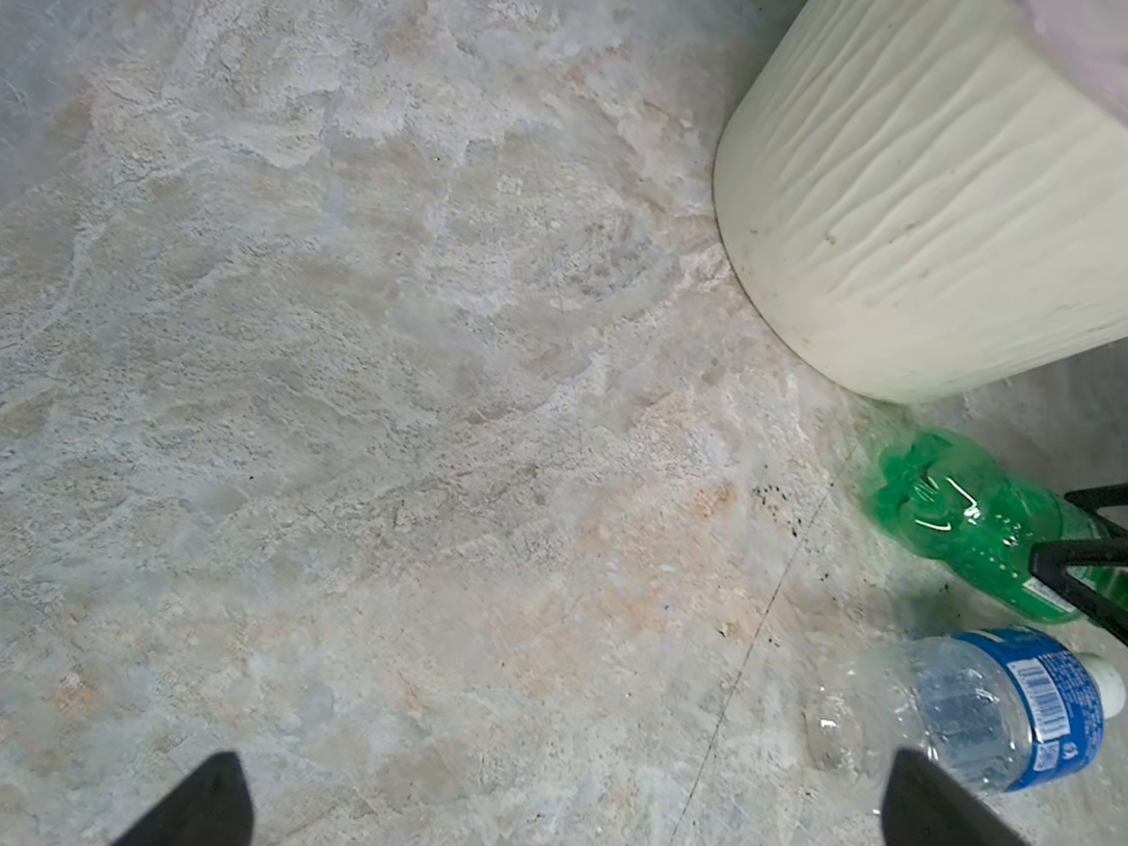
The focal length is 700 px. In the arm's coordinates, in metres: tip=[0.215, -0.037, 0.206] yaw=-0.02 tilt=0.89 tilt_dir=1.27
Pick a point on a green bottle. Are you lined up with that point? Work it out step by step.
Green bottle: pixel (966, 513)
Spot straight below the gripper: (390, 716)
Gap right in the picture ≈ 0.268 m
Gap up in the picture ≈ 0.081 m
Picture right, in the arm's axes = (cos(yaw), sin(yaw)) = (cos(-0.02), sin(-0.02)) = (1.000, -0.020)
Picture up, in the arm's axes = (-sin(yaw), cos(yaw)) = (0.020, 1.000)
Move = gap right × picture right + gap up × picture up = 0.268 × (1.000, -0.020) + 0.081 × (0.020, 1.000) = (0.270, 0.076) m
Target = tip + move = (0.215, -0.037) + (0.270, 0.076) = (0.485, 0.039) m
Distance to move = √(0.270² + 0.076²) = 0.280 m
Lined up (within 0.02 m)? 0.280 ≥ 0.02, so no
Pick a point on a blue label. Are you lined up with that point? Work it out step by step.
Blue label: pixel (1049, 675)
Spot straight below the gripper: (390, 716)
Gap right in the picture ≈ 0.282 m
Gap up in the picture ≈ 0.013 m
Picture right, in the arm's axes = (cos(yaw), sin(yaw)) = (cos(-0.02), sin(-0.02)) = (1.000, -0.020)
Picture up, in the arm's axes = (-sin(yaw), cos(yaw)) = (0.020, 1.000)
Move = gap right × picture right + gap up × picture up = 0.282 × (1.000, -0.020) + 0.013 × (0.020, 1.000) = (0.282, 0.007) m
Target = tip + move = (0.215, -0.037) + (0.282, 0.007) = (0.497, -0.030) m
Distance to move = √(0.282² + 0.007²) = 0.282 m
Lined up (within 0.02 m)? 0.282 ≥ 0.02, so no
